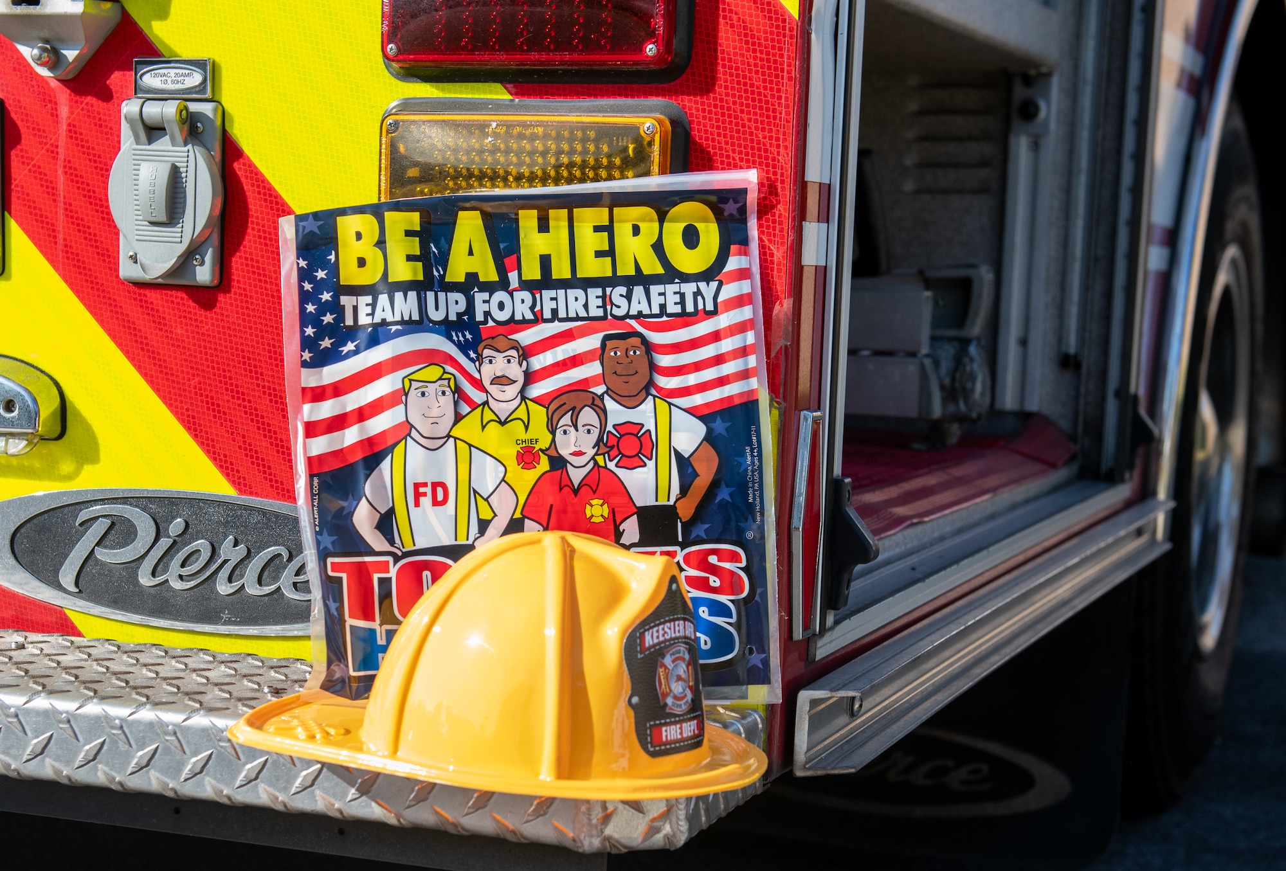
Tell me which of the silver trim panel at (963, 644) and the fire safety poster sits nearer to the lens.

The fire safety poster

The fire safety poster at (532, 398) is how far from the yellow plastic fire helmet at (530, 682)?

0.7 feet

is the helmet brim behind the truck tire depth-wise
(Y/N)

N

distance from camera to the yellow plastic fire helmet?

3.5 feet

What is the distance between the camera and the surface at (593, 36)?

3.9 feet

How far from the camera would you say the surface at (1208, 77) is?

7.1 feet

